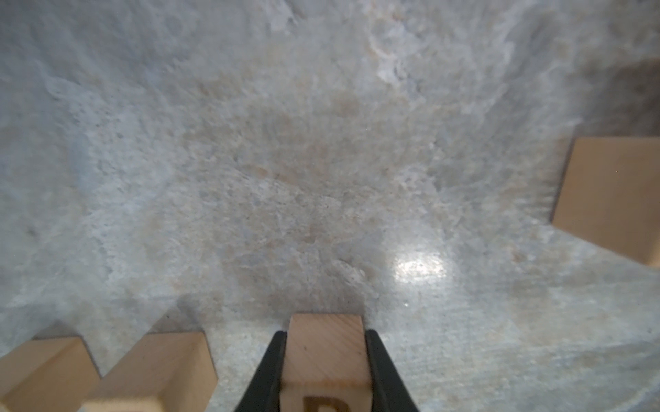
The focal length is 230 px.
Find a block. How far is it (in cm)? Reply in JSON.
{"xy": [326, 375], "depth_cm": 7.4}
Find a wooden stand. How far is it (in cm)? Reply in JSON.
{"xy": [163, 378], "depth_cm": 8.6}
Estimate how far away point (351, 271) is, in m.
0.094
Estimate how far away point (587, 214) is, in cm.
7.2
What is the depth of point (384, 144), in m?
0.080
